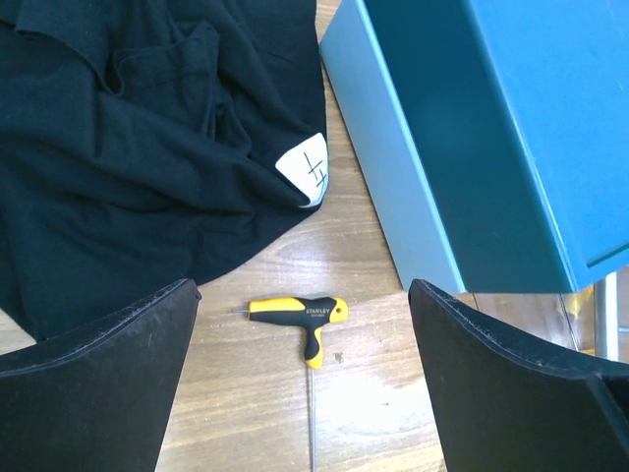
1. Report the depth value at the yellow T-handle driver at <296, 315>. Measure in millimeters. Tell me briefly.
Depth: 293 millimetres.
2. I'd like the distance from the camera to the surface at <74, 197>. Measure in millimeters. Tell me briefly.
Approximately 238 millimetres.
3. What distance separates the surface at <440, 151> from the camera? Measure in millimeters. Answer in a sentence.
I'd say 241 millimetres.
